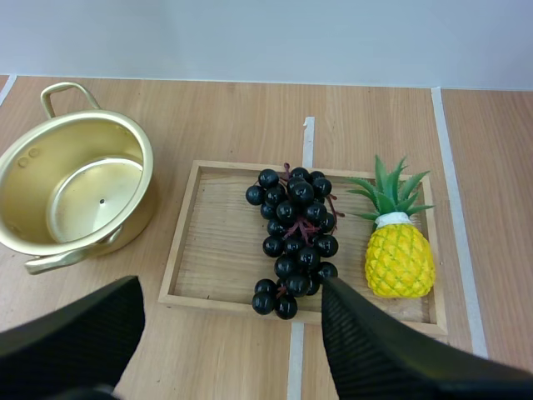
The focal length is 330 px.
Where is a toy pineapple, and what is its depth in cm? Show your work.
Location: (398, 266)
Opposite edges: (387, 173), (403, 297)
Size in pixels = sqrt((403 - 387)^2 + (297 - 173)^2) = 125 px
Physical size: about 11.0 cm
Distance = focal length * physical size / size in pixels = 330 * 11.0 / 125 = 29.0 cm
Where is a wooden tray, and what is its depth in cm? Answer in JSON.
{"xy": [217, 262], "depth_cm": 33.4}
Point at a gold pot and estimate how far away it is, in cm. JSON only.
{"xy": [77, 199], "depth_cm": 37.9}
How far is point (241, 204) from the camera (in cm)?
36.2
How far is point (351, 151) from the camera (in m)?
0.394
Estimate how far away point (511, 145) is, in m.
0.382
